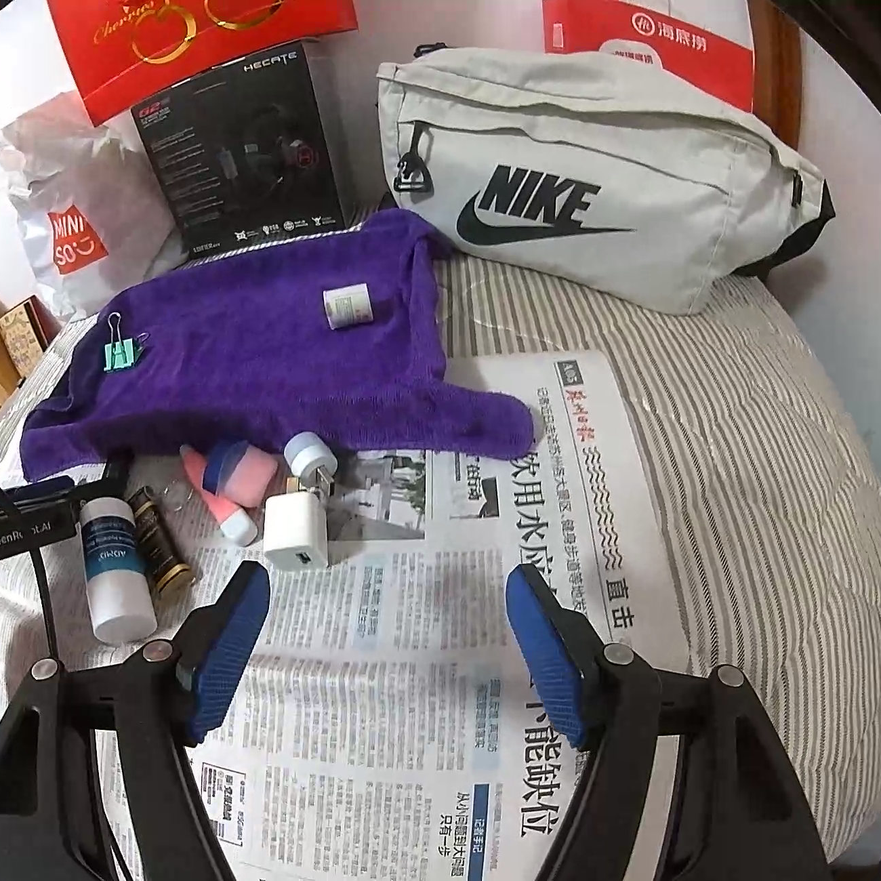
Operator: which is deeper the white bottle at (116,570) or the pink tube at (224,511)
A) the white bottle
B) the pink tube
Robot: B)
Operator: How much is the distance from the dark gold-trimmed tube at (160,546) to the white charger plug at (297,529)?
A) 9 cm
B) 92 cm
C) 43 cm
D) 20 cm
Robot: A)
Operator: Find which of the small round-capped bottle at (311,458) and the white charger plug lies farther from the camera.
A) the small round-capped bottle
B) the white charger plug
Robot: A)
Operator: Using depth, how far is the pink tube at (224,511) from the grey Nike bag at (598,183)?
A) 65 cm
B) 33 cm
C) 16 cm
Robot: B)
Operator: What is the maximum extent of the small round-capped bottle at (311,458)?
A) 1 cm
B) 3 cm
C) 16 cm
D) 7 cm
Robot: B)
